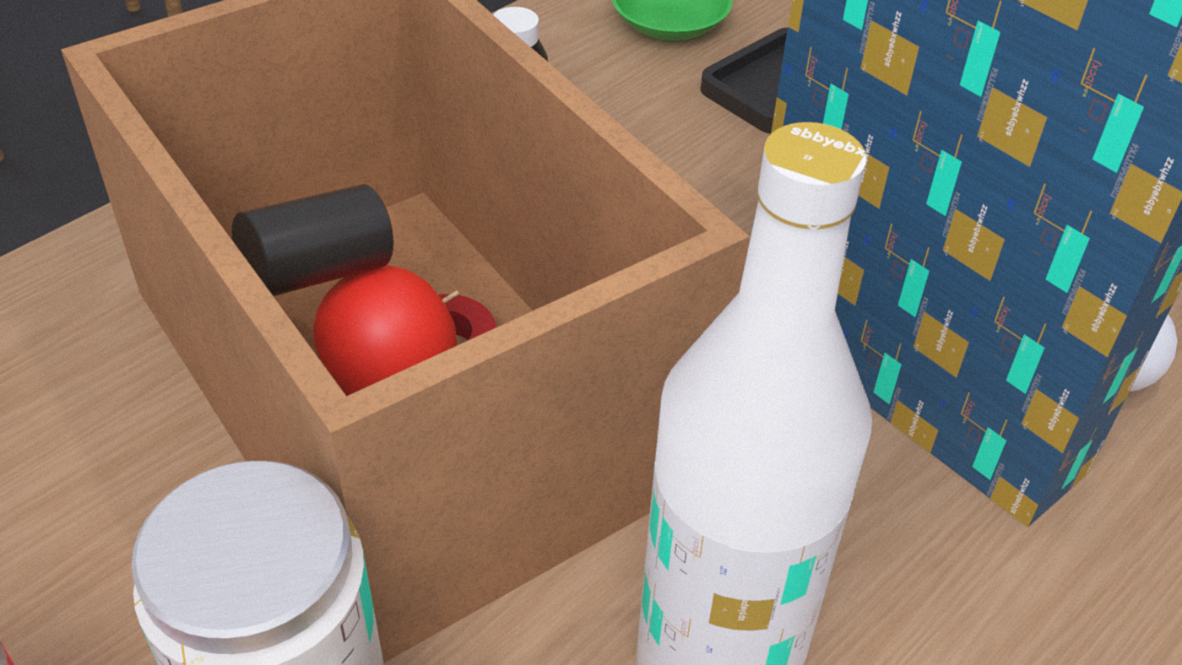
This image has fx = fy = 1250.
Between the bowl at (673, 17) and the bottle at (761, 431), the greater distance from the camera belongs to the bowl.
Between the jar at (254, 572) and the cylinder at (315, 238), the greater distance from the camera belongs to the cylinder.
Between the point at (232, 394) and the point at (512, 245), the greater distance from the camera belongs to the point at (512, 245).
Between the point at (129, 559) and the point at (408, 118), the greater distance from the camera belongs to the point at (408, 118).
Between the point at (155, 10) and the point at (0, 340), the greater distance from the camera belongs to the point at (155, 10).
